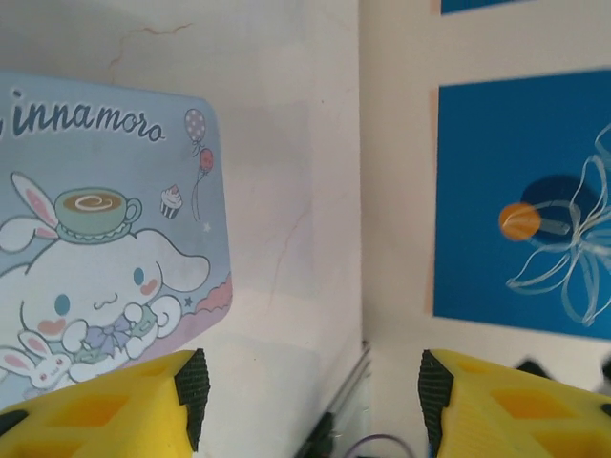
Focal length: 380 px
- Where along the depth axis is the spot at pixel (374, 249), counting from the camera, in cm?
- 72.7 cm
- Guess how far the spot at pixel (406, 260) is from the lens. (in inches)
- 27.9 in
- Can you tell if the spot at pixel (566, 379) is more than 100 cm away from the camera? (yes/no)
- no
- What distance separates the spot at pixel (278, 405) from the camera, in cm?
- 44.3 cm
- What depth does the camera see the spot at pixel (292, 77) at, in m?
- 0.436 m
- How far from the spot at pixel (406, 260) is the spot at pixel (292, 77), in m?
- 0.415 m
